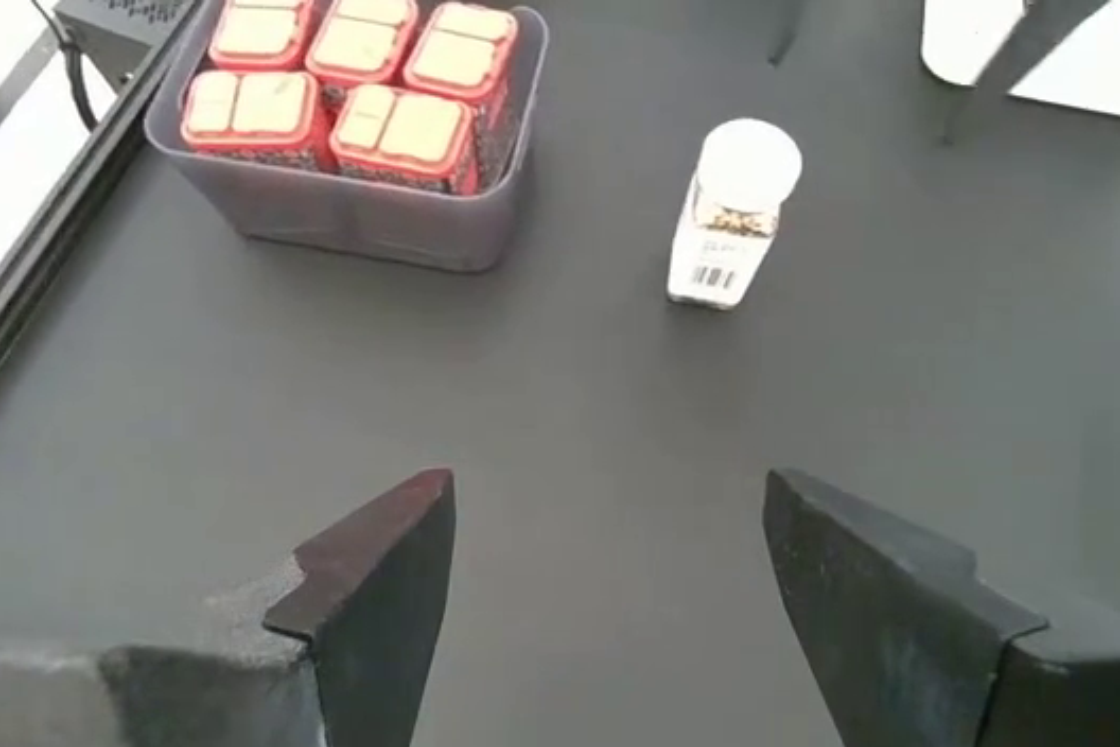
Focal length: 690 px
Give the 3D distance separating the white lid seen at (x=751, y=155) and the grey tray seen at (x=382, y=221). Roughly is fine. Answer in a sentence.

The straight-line distance between the white lid seen at (x=751, y=155) and the grey tray seen at (x=382, y=221) is 19 cm.

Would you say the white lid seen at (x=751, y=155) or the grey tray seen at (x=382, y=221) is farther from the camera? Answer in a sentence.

Of the white lid seen at (x=751, y=155) and the grey tray seen at (x=382, y=221), the one with the larger depth is the grey tray.

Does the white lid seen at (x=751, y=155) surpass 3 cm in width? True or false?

True.

